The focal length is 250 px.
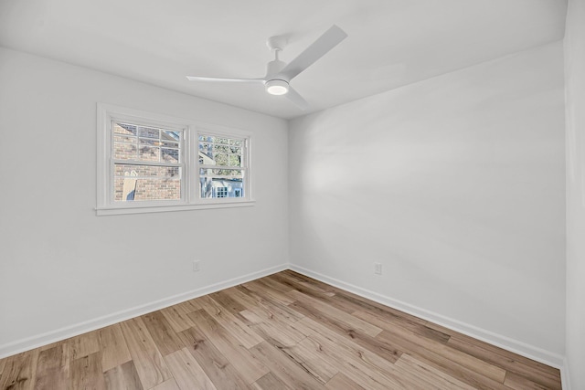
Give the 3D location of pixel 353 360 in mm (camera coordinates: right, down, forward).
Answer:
(480, 1306, 1943)

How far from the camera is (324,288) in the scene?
3.32 m

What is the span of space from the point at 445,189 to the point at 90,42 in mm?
3281

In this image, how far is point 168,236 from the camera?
9.23 feet

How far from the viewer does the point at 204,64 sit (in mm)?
2203

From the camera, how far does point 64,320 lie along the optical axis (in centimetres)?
220

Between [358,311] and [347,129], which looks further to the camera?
[347,129]

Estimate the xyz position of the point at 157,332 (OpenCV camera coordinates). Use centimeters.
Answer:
(-126, 129, 230)

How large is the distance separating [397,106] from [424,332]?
2325mm

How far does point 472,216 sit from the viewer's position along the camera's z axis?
2250 mm

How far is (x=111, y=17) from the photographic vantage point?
1618 mm

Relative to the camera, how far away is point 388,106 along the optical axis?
2.83 metres

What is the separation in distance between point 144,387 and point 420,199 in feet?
9.25

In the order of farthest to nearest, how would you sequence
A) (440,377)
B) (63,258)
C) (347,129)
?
(347,129) → (63,258) → (440,377)

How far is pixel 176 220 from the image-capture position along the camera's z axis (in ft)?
9.43

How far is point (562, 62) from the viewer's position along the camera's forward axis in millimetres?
1838

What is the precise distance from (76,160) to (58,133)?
0.25 meters

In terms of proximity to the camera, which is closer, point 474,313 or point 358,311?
point 474,313

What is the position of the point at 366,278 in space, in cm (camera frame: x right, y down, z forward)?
(92, 103, 305)

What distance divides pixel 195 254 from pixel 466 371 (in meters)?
2.82

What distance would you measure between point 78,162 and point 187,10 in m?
1.72

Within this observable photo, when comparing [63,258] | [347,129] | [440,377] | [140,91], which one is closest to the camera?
[440,377]

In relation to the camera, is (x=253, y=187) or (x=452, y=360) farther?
(x=253, y=187)
